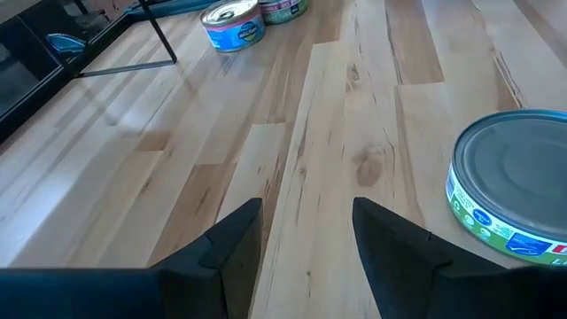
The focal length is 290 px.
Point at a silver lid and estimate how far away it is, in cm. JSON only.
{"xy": [510, 149], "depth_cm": 15.9}
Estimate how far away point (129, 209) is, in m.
0.244
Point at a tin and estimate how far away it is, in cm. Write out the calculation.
Location: (231, 19)
Opposite edges: (208, 31), (262, 17)
Span in the image = sqrt((262 - 208)**2 + (31 - 17)**2) = 56 px
True span ~ 7.5 cm
Depth = focal length * true span / span in the image = 290 * 7.5 / 56 = 38.8 cm
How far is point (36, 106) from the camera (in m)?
0.428
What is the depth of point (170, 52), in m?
0.409
